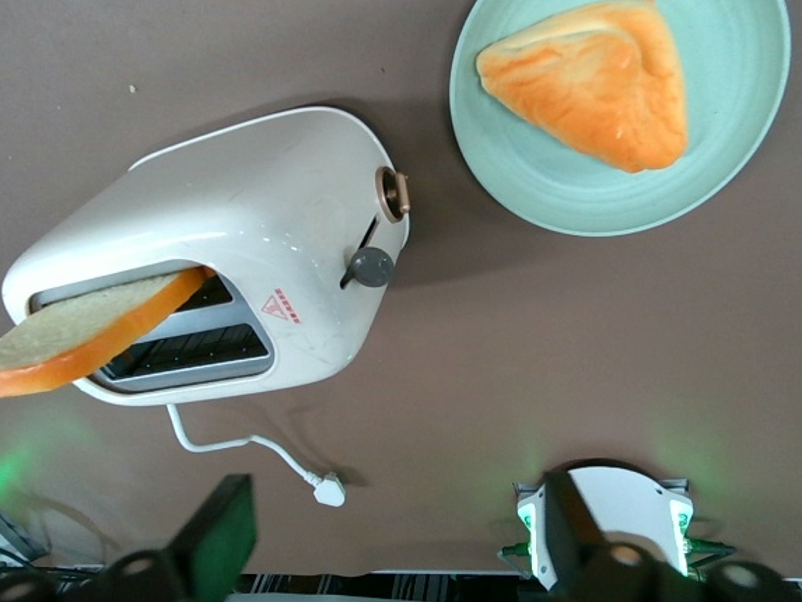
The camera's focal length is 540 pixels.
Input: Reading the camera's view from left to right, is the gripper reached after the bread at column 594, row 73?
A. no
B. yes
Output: A
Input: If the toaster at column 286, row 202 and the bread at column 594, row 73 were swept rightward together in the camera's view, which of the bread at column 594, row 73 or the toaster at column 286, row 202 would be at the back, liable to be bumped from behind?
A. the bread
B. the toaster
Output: B
